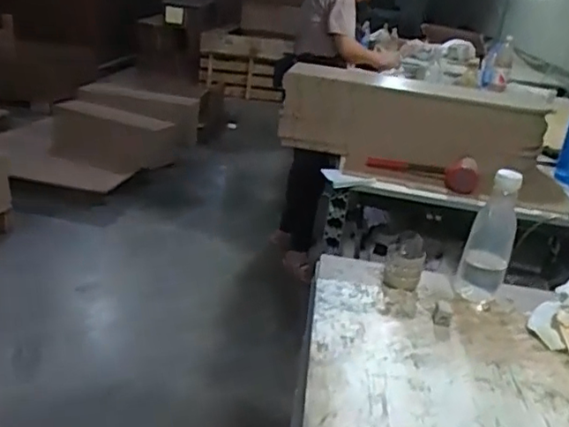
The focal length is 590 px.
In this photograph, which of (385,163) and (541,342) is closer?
(541,342)

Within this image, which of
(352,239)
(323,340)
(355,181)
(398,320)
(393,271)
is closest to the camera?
(323,340)

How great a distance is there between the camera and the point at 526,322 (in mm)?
971

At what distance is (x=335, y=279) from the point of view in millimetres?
1039

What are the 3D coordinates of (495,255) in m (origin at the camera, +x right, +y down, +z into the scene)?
(0.363, 0.072, 1.019)

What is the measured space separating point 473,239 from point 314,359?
1.301 ft

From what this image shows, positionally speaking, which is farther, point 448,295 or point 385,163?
point 385,163

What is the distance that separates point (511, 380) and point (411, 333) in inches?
5.99

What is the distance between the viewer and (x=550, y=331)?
937 millimetres

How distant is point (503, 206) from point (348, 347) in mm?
369

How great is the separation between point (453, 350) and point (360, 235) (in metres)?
1.192

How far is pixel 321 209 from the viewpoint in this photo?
2987 millimetres

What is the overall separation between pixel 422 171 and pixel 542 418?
3.382 feet

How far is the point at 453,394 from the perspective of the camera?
775mm

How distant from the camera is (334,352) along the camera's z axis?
82.9cm

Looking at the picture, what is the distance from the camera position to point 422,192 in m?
1.717

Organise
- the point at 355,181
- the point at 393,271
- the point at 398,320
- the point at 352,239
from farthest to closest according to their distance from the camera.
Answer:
the point at 352,239
the point at 355,181
the point at 393,271
the point at 398,320

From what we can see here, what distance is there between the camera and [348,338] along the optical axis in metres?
0.865

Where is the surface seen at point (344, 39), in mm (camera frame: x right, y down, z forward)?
(276, -801, 2723)

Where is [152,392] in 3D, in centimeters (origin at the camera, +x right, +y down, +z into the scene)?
(-48.6, 65.6, 217.5)

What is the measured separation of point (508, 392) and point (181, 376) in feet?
5.286

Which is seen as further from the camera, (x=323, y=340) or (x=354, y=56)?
(x=354, y=56)

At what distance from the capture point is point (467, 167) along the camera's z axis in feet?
5.428
